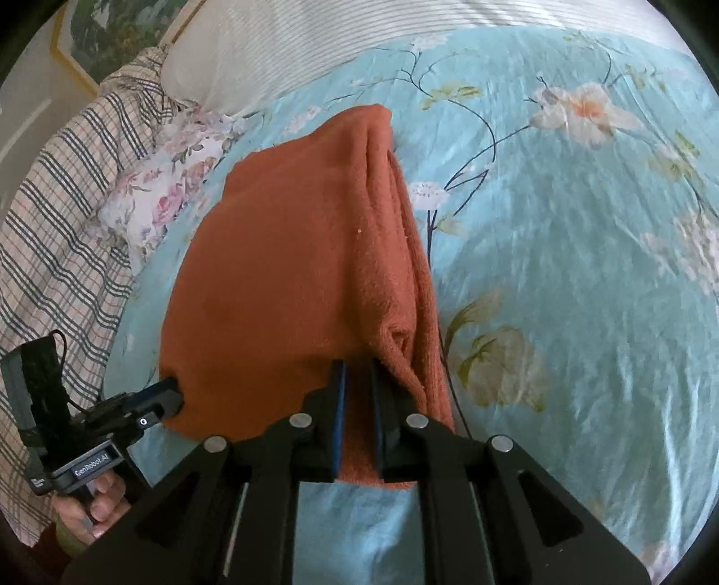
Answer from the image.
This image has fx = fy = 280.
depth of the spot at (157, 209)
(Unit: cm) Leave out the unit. 48
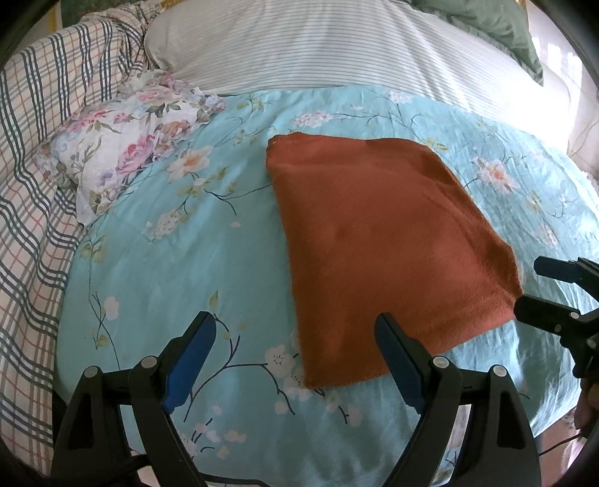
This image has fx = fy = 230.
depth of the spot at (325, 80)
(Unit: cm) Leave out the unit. 44
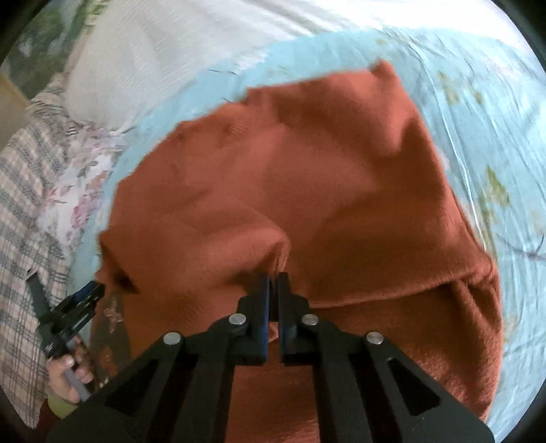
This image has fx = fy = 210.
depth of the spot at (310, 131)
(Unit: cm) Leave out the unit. 16
